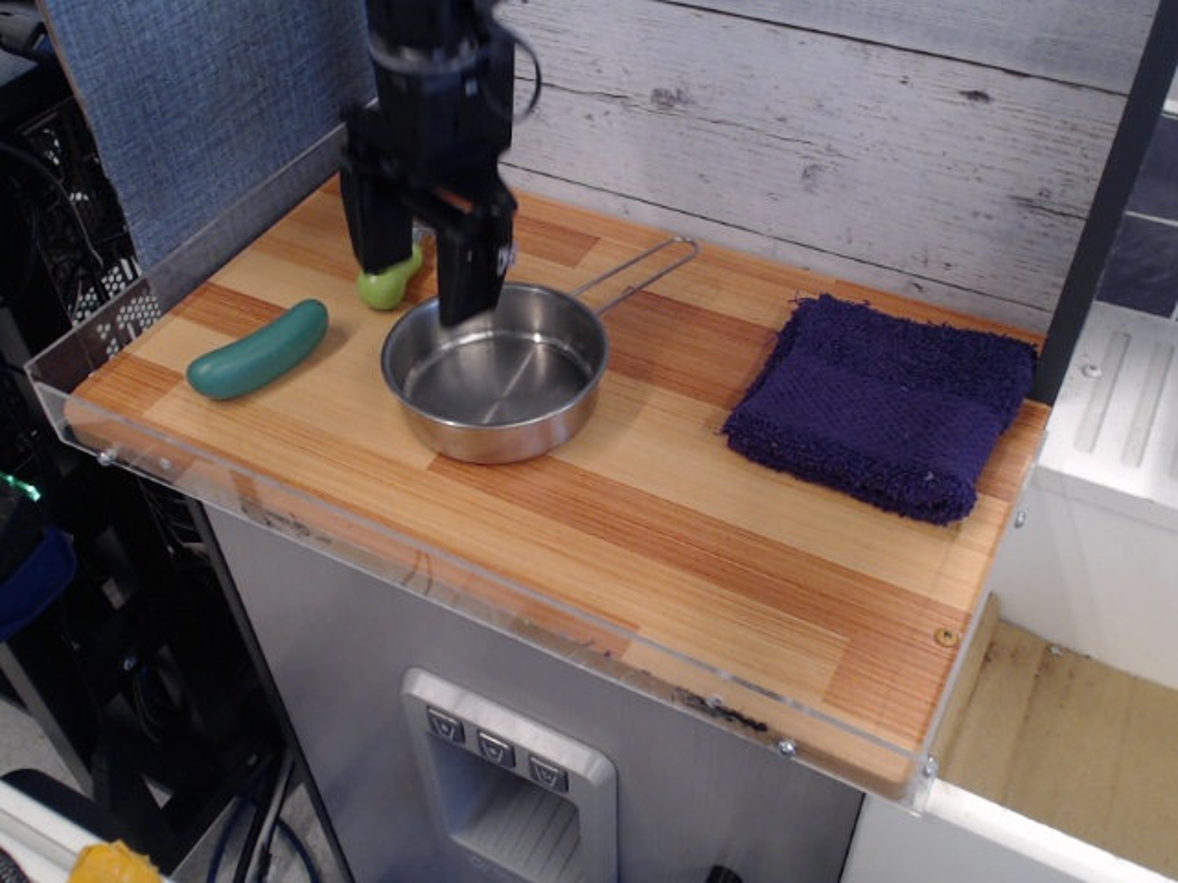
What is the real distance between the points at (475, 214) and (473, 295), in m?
0.04
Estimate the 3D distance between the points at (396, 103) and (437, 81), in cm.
2.2
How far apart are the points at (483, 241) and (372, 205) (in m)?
0.07
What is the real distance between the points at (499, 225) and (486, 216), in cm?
0.8
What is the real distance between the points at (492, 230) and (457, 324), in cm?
4.7
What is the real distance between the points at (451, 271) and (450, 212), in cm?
2.5
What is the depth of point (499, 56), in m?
0.42
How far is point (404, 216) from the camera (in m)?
0.49
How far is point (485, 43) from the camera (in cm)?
41.9
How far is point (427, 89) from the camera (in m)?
0.41
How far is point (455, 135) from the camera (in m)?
0.43
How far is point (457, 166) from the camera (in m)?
0.43
